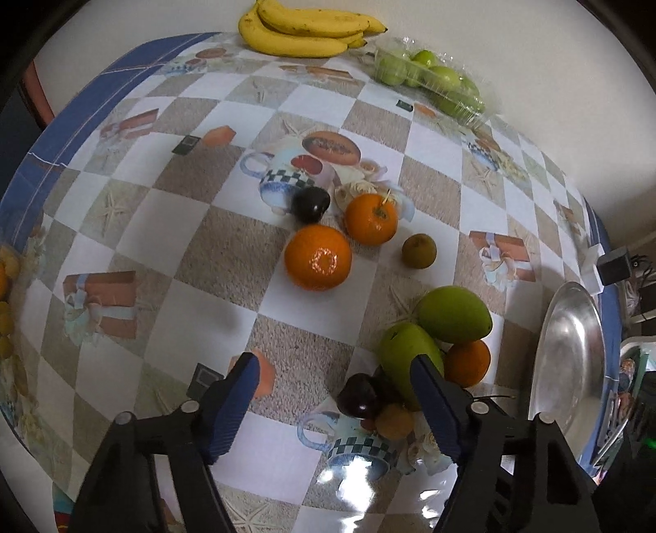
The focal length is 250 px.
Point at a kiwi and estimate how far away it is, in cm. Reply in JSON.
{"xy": [420, 250], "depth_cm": 16.7}
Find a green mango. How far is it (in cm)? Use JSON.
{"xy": [454, 315], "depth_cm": 14.1}
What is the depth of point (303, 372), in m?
0.153
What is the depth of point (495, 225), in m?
0.217
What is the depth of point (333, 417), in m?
0.148
